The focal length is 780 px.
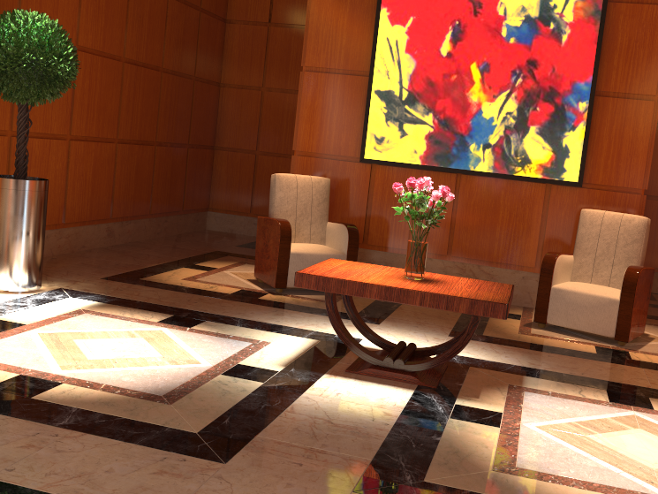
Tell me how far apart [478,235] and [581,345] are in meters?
1.68

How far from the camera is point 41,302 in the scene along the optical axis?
5.28 m

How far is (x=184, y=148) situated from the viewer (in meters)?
9.23

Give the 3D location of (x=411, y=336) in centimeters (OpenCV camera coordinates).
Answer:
(57, 62, 544)

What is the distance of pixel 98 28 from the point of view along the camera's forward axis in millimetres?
7216

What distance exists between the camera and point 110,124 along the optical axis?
7.65 metres

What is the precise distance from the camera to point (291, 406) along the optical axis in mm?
3734

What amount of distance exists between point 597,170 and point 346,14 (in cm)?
268

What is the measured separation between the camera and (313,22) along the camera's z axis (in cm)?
731

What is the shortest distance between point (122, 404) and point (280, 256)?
117 inches

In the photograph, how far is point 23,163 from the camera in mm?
5561

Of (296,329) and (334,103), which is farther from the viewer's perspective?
(334,103)

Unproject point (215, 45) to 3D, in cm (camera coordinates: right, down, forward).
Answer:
(-141, -249, 964)

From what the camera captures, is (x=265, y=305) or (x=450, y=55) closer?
(x=265, y=305)

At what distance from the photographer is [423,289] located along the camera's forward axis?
421cm

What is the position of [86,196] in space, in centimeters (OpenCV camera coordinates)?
(-229, -48, 742)

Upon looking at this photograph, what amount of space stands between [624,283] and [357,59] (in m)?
3.14

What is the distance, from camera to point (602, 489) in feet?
10.3

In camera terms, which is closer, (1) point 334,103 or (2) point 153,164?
(1) point 334,103

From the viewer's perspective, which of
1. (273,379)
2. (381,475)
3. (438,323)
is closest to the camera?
(381,475)

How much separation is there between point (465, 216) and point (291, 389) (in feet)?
11.7

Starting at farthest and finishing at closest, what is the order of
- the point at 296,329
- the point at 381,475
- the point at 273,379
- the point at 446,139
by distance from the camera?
the point at 446,139, the point at 296,329, the point at 273,379, the point at 381,475

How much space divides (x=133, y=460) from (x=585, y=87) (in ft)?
17.0
